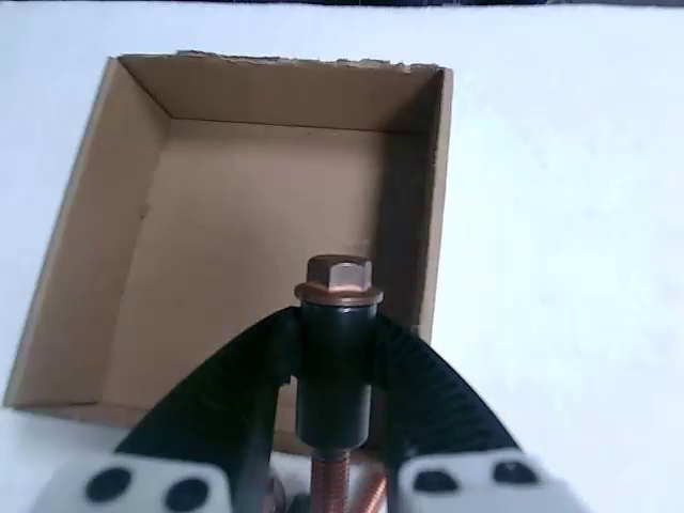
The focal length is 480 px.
Can you tell me whether the cardboard box at pixel (255, 203) or the black sleeve at pixel (335, 379) is closer to the camera?
The black sleeve

Which has the larger depth value, the bolt at pixel (339, 280) or the spot at pixel (210, 385)?
The bolt at pixel (339, 280)

Can you tell how far the spot at pixel (217, 423) is from the camera (cm)? No need to be exact.
9 cm

Tell me the distance from the viewpoint to the spot at pixel (528, 307). [cm] No need to be exact.
22 cm

